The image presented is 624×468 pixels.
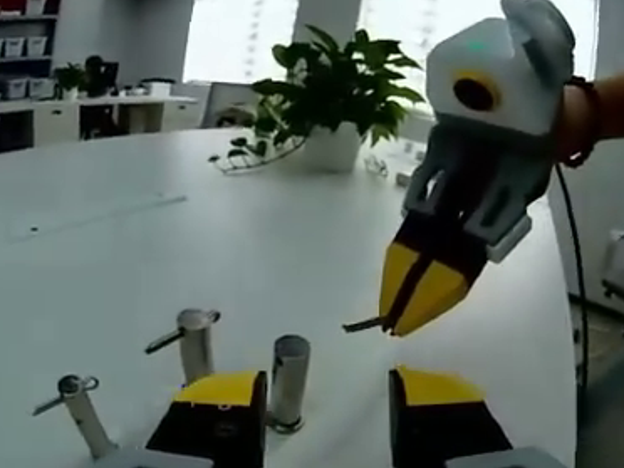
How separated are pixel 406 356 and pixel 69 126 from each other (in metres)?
2.88

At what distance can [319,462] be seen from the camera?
0.18 meters

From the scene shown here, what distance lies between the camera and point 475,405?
79mm

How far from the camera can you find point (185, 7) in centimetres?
375.9

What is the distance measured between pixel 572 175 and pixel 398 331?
2.37m

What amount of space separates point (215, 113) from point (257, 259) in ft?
6.12

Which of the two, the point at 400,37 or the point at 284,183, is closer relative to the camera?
the point at 284,183

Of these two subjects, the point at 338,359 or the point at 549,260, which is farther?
the point at 549,260

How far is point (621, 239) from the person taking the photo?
1.34m

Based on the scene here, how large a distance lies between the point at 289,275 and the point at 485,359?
8.41 inches

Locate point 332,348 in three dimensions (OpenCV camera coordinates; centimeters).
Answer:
(1.7, 9.2, 27.8)

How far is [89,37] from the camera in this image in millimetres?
3830

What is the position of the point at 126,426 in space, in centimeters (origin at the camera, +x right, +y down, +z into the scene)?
(-11.3, 11.8, 17.3)

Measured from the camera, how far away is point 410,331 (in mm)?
180

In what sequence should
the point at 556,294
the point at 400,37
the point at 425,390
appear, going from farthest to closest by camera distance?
the point at 400,37 > the point at 556,294 > the point at 425,390

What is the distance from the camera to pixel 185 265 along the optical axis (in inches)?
14.27

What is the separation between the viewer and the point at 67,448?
0.468ft

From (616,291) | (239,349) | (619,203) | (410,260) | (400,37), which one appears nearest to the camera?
(410,260)

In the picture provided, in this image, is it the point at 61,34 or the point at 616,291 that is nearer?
the point at 616,291

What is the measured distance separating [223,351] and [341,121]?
2.034 feet

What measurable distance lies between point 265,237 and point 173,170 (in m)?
0.36

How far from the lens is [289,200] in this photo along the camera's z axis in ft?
2.02

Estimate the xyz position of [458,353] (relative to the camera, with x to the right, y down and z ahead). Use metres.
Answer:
(0.129, 0.106, 0.284)
